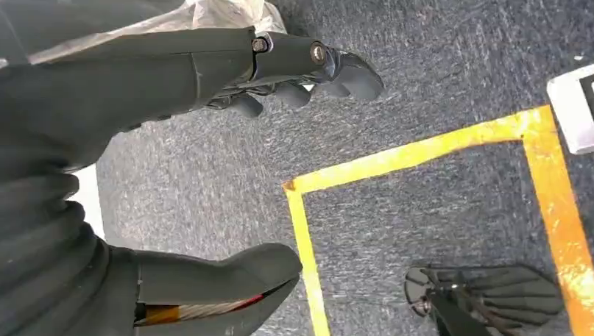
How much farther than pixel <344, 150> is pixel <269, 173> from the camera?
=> 5 inches.
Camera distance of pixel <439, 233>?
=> 22 inches.
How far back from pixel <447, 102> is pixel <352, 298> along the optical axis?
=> 5 inches.
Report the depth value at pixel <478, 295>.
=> 20 inches.
